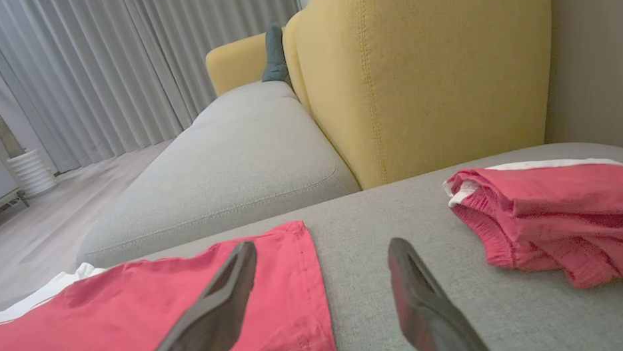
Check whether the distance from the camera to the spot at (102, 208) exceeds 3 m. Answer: nope
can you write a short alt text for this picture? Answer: a gripper reaches over a sofa with red and white cloth laid out on it.
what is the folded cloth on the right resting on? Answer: a grey sofa seat
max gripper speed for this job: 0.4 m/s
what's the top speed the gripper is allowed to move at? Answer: 0.4 m/s
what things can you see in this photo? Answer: there's a grey and yellow sofa, some red and white fabric, a dark cushion, grey curtains, a white pot and two gripper fingers.
